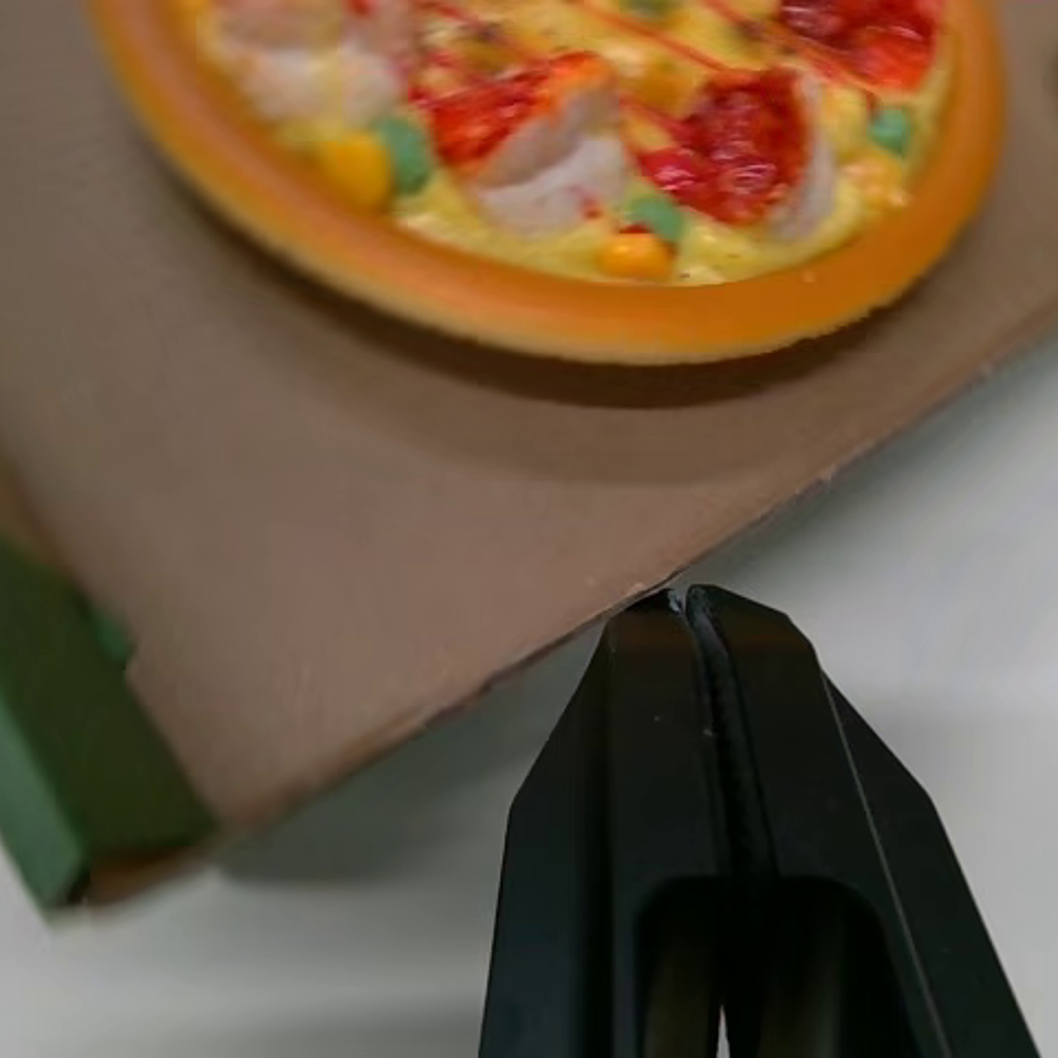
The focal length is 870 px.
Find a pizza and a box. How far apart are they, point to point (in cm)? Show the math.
Pizza: pixel (607, 142), depth ≈ 13.5 cm
Box: pixel (338, 512), depth ≈ 12.7 cm
Difference in the image plane ≈ 7.0 cm
Depth difference = 13.5 − 12.7 = 0.8 cm
Straight-line distance = √(difference in the image plane² + depth difference²) = √(7.0² + 0.8²) = 7.0 cm
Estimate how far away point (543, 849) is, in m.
0.06
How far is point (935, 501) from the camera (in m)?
0.16
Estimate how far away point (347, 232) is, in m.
0.12
